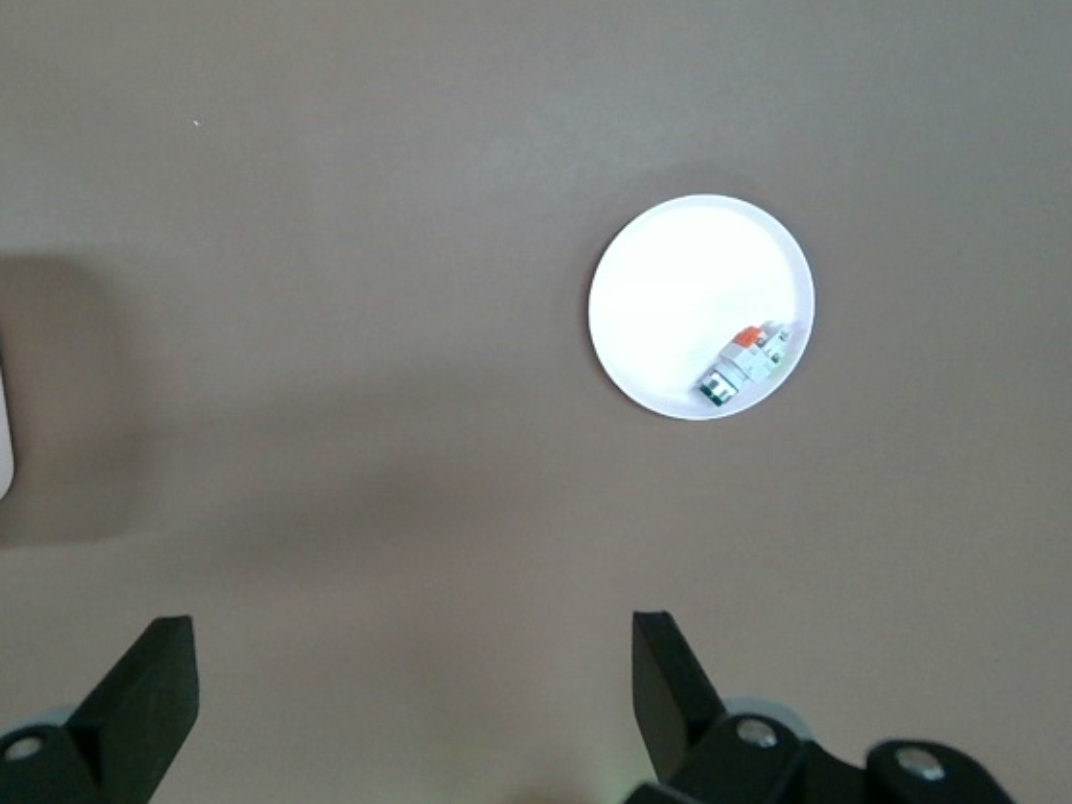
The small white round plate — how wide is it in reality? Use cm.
18.5
